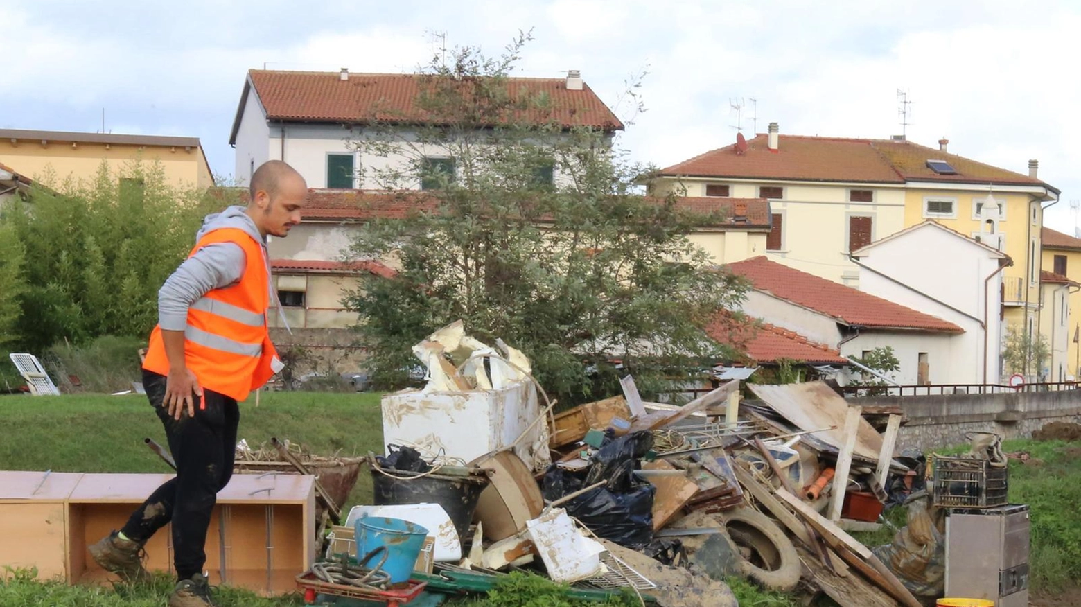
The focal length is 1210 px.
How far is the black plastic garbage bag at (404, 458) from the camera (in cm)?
784.0
